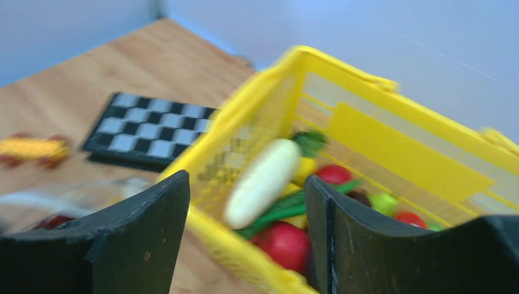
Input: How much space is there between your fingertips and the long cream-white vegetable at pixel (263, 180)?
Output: roughly 8.9 inches
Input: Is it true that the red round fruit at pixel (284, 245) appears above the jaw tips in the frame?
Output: no
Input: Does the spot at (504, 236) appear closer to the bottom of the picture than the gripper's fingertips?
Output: yes
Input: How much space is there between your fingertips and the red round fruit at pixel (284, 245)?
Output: roughly 9.7 inches
